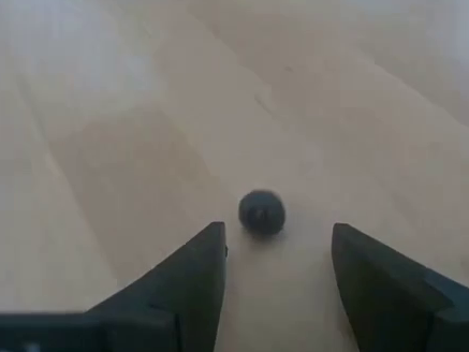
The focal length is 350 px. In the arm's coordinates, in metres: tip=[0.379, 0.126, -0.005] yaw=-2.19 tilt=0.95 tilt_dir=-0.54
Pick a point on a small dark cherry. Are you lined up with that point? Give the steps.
Small dark cherry: at (262, 211)
Going straight down, the gripper lands at: (289, 249)
Error right in the picture ≈ -0.008 m
Error up in the picture ≈ 0.008 m
Picture right, in the arm's axes = (cos(yaw), sin(yaw)) = (cos(-2.19), sin(-2.19)) = (-0.580, -0.814)
Picture up, in the arm's axes = (-sin(yaw), cos(yaw)) = (0.814, -0.580)
Move = error right * picture right + error up * picture up = -0.008 * (-0.580, -0.814) + 0.008 * (0.814, -0.580) = (0.011, 0.002) m
Target = tip + move = (0.379, 0.126) + (0.011, 0.002) = (0.390, 0.128) m
Distance to move = sqrt(0.011^2 + 0.002^2) = 0.011 m
Lined up (within 0.02 m)? 0.011 < 0.02, so yes
